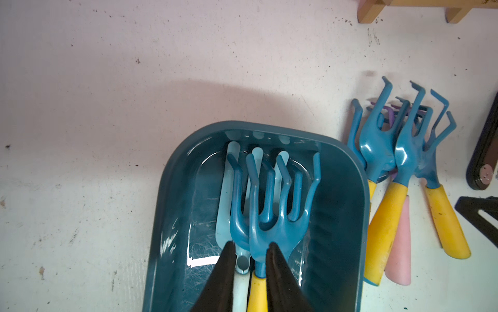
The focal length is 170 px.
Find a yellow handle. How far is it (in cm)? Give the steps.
Location: (382, 228)
Endpoints: (367, 279), (397, 183)
Size in the image = √((397 − 367)² + (279 − 183)²) = 101 px
True size ≈ 9.9 cm
Distance from the camera = focal length × true size ÷ size in the image = 170 × 9.9 ÷ 101 = 16.7 cm
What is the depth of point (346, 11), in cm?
21.6
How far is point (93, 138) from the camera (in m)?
0.158
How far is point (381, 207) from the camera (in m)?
0.192
